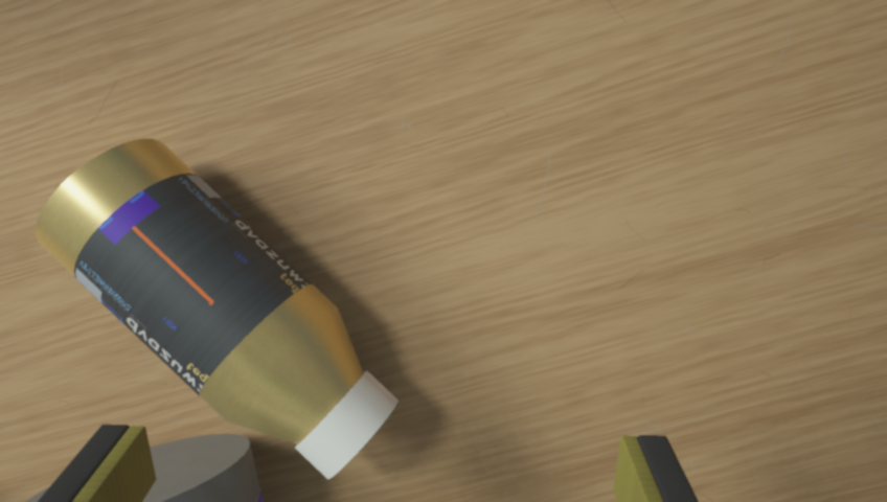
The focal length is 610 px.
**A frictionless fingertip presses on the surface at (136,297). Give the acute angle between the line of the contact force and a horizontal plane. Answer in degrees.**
74

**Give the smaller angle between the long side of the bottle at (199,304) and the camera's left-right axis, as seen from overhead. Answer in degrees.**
43

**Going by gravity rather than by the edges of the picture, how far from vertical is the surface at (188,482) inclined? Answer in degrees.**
0

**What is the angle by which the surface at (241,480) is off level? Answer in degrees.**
85

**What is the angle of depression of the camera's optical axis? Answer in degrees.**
85

